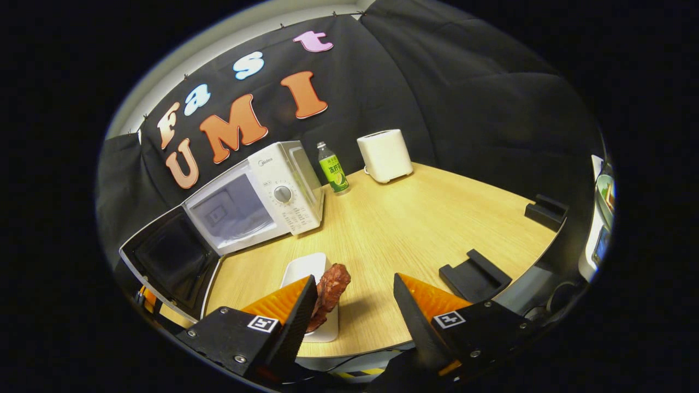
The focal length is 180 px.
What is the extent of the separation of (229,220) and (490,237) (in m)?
0.795

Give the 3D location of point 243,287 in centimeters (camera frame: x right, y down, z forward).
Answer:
(-23.9, 22.0, 28.7)

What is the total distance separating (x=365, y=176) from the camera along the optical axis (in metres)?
0.697

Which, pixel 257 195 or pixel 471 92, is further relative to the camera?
pixel 471 92

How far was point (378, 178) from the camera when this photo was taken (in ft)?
1.726

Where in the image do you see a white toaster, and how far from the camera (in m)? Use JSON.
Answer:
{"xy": [385, 155], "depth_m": 0.475}

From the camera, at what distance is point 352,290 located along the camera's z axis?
0.211 metres

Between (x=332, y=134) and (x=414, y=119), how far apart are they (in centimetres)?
44.6

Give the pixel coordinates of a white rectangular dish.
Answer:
[308, 272]

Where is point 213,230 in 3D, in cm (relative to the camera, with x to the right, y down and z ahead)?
(-47.6, 11.6, 45.4)

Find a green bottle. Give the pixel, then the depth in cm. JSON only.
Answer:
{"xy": [333, 168], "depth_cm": 55.8}

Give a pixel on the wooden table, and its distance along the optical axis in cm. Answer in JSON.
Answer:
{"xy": [415, 219], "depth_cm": 30.7}

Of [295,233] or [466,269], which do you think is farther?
[295,233]

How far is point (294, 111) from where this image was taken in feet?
2.302

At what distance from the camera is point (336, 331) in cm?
14.8

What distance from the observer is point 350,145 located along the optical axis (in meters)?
0.813

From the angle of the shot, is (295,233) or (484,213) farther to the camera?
(295,233)

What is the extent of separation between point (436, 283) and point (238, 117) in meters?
1.015

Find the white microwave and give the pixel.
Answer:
(256,196)

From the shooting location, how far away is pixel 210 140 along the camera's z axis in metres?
0.657

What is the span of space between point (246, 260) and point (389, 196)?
0.446m

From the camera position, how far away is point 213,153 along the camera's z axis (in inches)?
27.21
